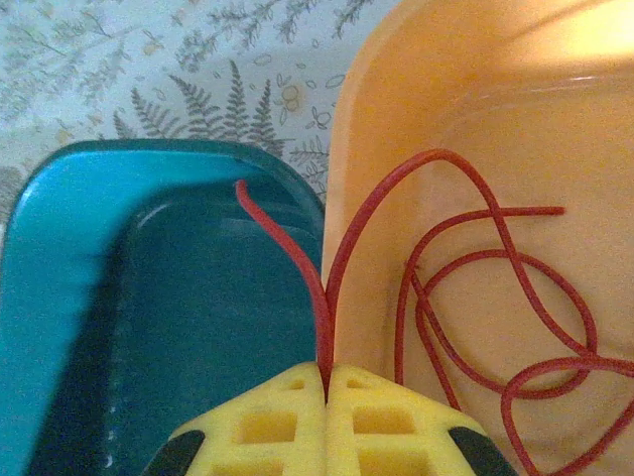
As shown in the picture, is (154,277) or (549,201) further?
(154,277)

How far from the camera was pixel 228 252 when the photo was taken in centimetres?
20.5

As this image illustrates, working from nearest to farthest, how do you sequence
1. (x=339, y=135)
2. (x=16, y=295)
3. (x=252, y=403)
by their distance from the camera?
1. (x=252, y=403)
2. (x=339, y=135)
3. (x=16, y=295)

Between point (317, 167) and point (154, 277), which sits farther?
point (154, 277)

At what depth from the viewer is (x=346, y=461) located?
0.183 feet

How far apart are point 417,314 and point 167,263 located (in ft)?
0.453

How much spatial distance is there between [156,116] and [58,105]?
0.297 ft

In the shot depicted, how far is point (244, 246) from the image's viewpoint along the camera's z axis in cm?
20.1

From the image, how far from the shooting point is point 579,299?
145 millimetres

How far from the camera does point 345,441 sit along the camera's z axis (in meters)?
0.060

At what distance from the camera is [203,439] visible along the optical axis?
62 mm

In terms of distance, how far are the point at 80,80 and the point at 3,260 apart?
0.473 ft

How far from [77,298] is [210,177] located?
105 millimetres

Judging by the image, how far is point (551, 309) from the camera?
14.9 cm

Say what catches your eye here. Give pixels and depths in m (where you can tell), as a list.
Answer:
- orange tray (559, 115): 0.150 m
- red cable (469, 285)
- teal tray (175, 296): 0.217 m

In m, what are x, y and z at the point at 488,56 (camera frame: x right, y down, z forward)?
(0.062, -0.066, 0.141)

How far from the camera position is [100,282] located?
0.726ft

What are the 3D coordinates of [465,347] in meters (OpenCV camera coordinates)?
(0.061, 0.045, 0.160)
